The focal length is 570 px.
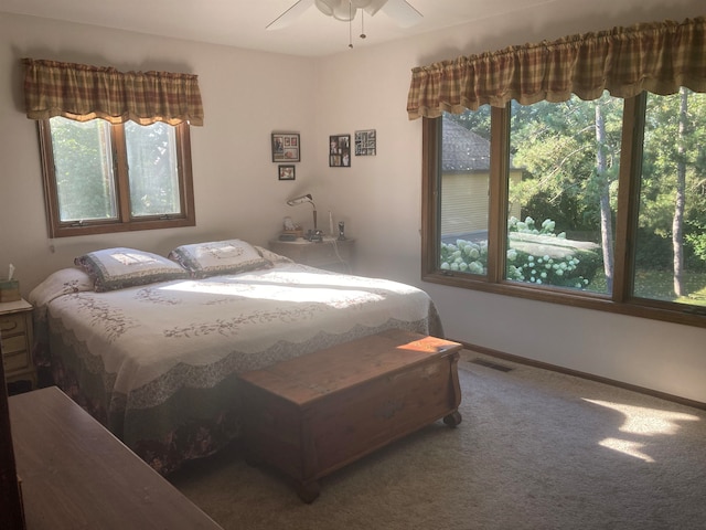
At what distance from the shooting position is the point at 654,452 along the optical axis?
9.13 ft

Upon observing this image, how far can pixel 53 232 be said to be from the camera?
3.88 metres

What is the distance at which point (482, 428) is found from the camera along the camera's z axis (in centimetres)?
305

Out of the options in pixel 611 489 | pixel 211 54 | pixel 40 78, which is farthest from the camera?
pixel 211 54

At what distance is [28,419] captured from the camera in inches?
58.2

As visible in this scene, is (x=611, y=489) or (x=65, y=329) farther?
(x=65, y=329)

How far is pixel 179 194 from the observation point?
14.8 ft

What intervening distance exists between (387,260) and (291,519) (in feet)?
9.47

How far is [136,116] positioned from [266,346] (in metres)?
2.27

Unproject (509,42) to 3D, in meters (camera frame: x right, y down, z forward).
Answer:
(1.04, -1.48, 3.79)

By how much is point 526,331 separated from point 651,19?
2.06 meters

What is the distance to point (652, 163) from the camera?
3.33 meters

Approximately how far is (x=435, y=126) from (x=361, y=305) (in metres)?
1.83

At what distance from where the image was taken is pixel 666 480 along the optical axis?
2535 mm

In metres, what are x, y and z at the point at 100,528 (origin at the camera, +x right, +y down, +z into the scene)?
(-0.46, 0.48, 1.05)

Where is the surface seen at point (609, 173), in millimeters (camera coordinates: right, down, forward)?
(1590, -564, 3529)

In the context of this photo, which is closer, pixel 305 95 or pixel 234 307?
pixel 234 307

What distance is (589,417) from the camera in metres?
3.16

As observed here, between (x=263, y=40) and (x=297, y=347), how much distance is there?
2705mm

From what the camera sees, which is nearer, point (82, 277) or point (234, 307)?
point (234, 307)

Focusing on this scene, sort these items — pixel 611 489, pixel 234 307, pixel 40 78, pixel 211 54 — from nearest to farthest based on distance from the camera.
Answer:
pixel 611 489 → pixel 234 307 → pixel 40 78 → pixel 211 54

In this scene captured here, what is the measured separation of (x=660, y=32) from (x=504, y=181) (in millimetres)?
1341

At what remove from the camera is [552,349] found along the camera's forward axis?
388 cm
